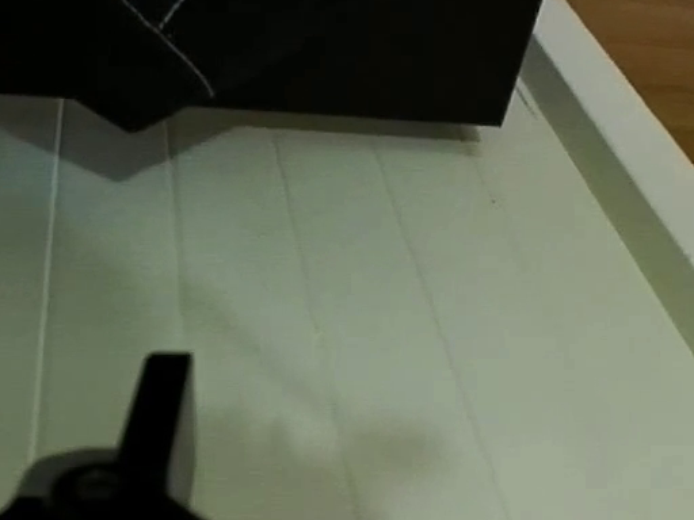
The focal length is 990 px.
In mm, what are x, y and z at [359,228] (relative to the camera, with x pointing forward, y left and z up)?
(729, -8, 23)

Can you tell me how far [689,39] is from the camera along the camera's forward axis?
132.6cm

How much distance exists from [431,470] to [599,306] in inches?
8.57

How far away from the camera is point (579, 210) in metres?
0.811

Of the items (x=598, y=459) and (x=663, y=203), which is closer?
(x=598, y=459)

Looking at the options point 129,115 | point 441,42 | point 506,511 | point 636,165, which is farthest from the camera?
point 636,165

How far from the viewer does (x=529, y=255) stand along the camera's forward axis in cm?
74.4

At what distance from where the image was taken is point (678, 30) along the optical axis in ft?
4.315

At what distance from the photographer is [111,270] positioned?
2.061 ft

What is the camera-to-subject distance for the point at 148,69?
59.9 centimetres

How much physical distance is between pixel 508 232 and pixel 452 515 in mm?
287

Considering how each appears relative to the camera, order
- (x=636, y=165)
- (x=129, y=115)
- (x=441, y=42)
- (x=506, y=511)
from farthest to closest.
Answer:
(x=636, y=165), (x=441, y=42), (x=129, y=115), (x=506, y=511)

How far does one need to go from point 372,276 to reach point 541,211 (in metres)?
0.186

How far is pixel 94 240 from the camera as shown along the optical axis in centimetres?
65.0

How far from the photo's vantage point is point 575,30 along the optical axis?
1.063 metres

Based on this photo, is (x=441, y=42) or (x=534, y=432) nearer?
(x=534, y=432)

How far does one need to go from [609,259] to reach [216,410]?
1.154 feet

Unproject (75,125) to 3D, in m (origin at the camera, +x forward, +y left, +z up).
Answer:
(0.761, 0.212, 0.105)

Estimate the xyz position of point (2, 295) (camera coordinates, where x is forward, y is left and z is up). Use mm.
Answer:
(587, 209, -22)

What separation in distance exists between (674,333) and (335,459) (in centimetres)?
28.4

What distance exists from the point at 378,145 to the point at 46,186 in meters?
0.281

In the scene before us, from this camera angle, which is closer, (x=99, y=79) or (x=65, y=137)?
(x=99, y=79)

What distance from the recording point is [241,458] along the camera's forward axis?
528 mm
